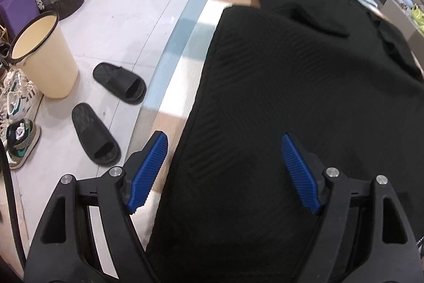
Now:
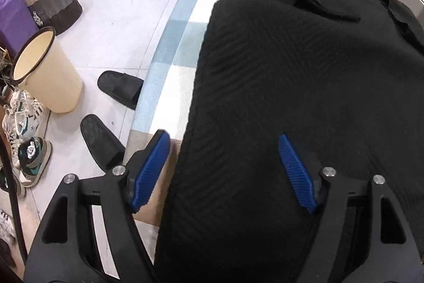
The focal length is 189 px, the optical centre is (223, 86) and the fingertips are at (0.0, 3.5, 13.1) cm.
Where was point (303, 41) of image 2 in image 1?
[297, 51]
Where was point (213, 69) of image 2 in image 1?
[217, 70]
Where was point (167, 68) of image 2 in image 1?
[175, 61]
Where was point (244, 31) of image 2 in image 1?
[246, 37]
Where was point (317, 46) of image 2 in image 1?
[309, 56]
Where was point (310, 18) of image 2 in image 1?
[304, 31]
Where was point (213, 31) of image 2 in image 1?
[220, 34]
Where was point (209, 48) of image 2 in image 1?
[215, 49]
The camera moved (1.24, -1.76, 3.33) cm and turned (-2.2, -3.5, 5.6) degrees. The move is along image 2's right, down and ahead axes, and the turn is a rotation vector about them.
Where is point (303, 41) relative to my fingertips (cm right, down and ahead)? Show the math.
Match in image 1: (297, 51)
Lens distortion: small
With the camera's turn undone = (297, 51) rotated by (2.2, 3.5, -5.6) degrees = (307, 35)
Shift in y = 35 − 41 = -6 px, too small to triangulate
Estimated depth ≈ 17.0 cm
Right of the camera ≈ 7.8 cm
Down from the camera ≈ -4.4 cm
From the fingertips = (right, down, depth) − fingertips = (7.8, -4.4, 17.0) − (0.0, 3.5, 13.1) = (7.8, -7.9, 3.9) cm
Would closing now pinch that exact spot? no
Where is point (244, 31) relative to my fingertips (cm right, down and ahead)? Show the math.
Match in image 1: (246, 37)
Lens distortion: small
With the camera's turn undone = (246, 37) rotated by (2.2, 3.5, -5.6) degrees = (253, 26)
Shift in x = 253 − 244 = 9 px, too small to triangulate
Estimated depth ≈ 16.2 cm
Right of the camera ≈ 1.8 cm
Down from the camera ≈ -4.9 cm
From the fingertips = (right, down, depth) − fingertips = (1.8, -4.9, 16.2) − (0.0, 3.5, 13.1) = (1.8, -8.4, 3.1) cm
Would closing now pinch that exact spot? no
